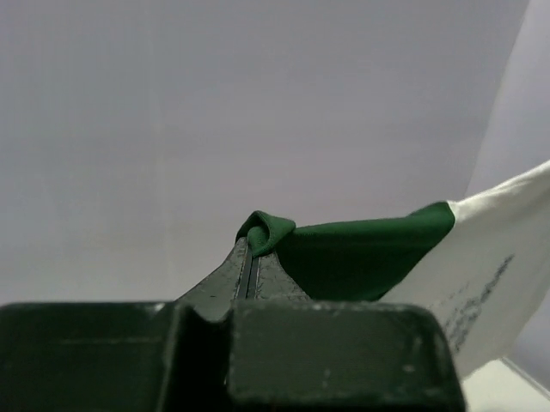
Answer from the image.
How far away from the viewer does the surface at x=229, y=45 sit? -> 57.8 cm
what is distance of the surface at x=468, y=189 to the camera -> 96.0 cm
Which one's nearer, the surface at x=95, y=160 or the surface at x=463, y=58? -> the surface at x=95, y=160
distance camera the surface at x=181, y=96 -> 58.5 cm
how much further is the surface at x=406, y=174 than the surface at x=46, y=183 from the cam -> 29.7 cm
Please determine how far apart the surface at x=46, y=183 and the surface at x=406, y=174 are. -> 78.5 cm
